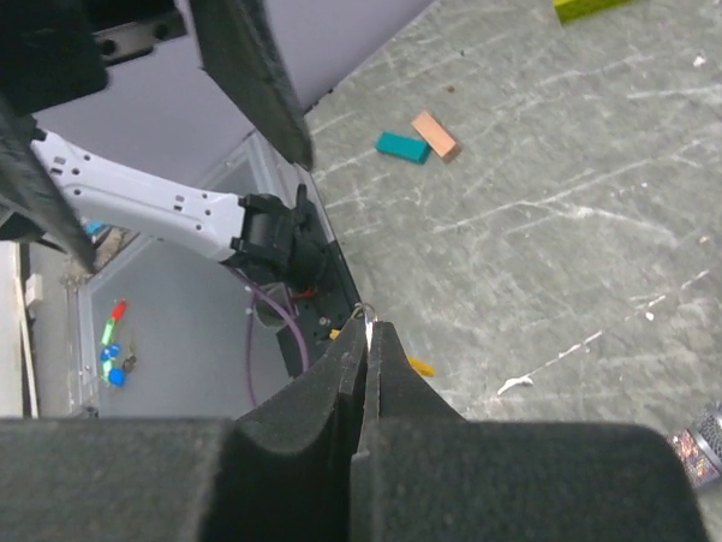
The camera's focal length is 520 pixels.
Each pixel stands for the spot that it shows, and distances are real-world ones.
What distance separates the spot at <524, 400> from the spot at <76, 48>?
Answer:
44.5 cm
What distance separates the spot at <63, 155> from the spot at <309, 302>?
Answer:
31.1 cm
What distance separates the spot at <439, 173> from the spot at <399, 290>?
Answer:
14.8 cm
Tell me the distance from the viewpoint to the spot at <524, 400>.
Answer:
48.8 cm
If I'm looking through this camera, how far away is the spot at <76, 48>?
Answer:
17.7 cm
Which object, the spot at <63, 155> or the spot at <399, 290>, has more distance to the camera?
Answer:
the spot at <399, 290>
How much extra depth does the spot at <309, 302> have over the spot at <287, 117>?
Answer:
50.9 cm
